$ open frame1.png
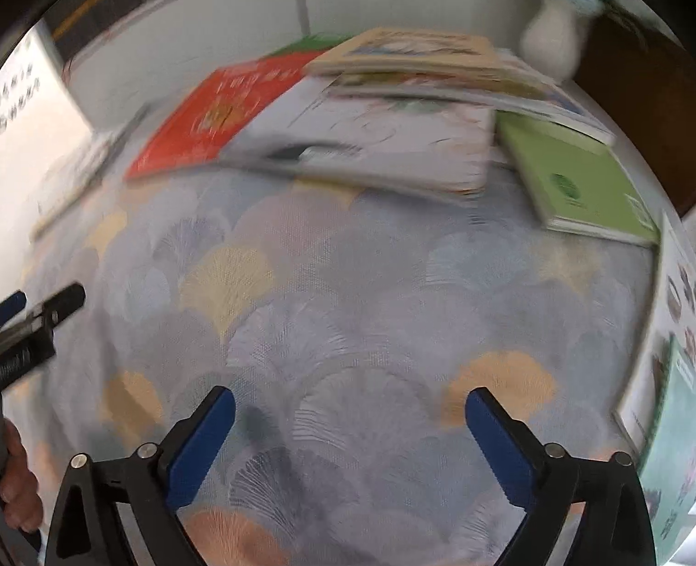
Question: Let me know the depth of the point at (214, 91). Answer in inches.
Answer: 7.6

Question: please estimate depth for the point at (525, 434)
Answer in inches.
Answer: 2.4

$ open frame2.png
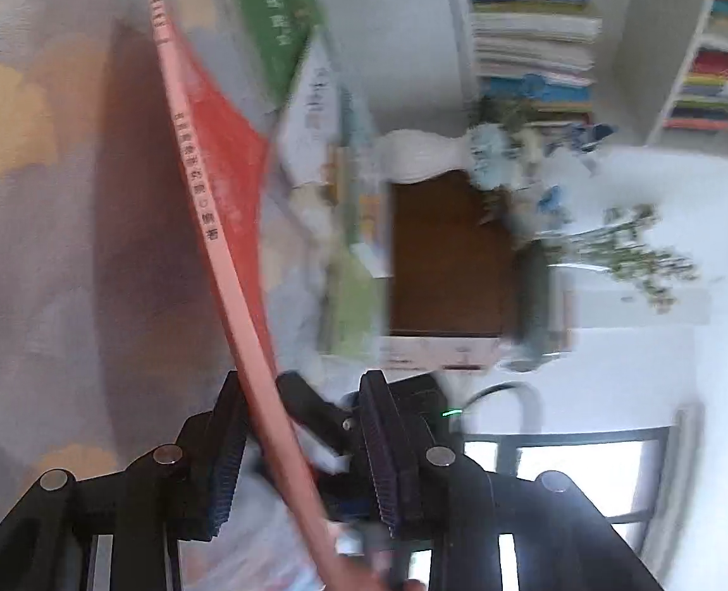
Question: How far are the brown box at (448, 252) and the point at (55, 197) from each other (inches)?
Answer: 24.2

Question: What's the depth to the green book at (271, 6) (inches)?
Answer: 9.4

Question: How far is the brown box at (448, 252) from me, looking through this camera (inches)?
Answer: 25.9

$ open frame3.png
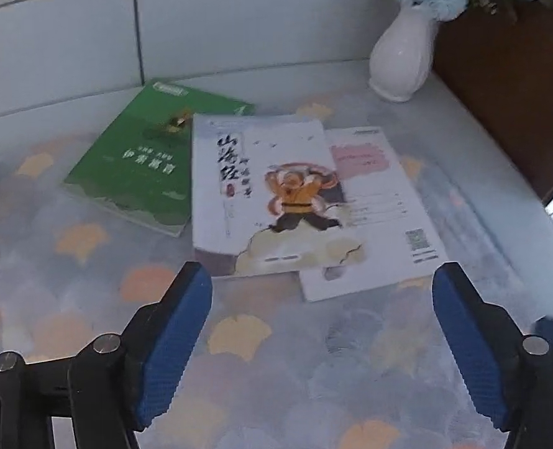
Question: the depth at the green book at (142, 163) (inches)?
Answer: 15.2

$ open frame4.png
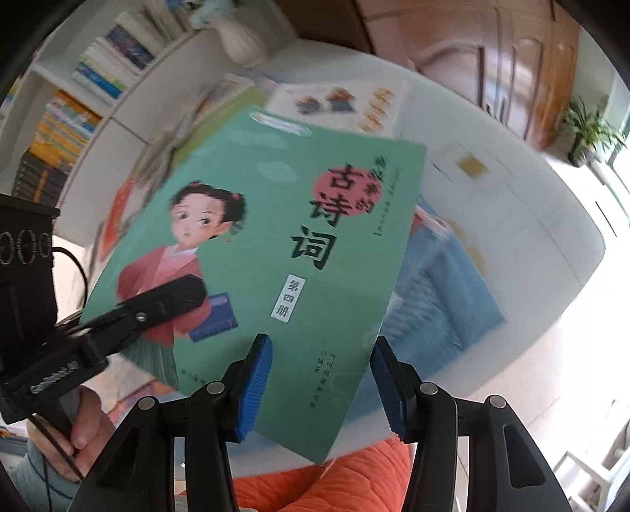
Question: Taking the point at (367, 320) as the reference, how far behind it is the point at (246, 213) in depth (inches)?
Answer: 1.1

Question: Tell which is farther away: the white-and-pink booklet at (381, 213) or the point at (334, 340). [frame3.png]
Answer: white-and-pink booklet at (381, 213)

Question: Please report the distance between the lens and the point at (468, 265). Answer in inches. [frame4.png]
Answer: 4.6

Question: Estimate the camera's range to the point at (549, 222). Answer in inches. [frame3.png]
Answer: 16.0

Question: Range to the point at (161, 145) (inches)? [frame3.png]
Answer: 15.9

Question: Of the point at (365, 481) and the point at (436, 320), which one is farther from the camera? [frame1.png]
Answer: point at (436, 320)

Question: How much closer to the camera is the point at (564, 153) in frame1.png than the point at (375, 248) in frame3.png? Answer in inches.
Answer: 8.9

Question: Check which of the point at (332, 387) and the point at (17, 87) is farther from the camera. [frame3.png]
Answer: point at (17, 87)

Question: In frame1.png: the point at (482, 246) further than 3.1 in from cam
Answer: yes

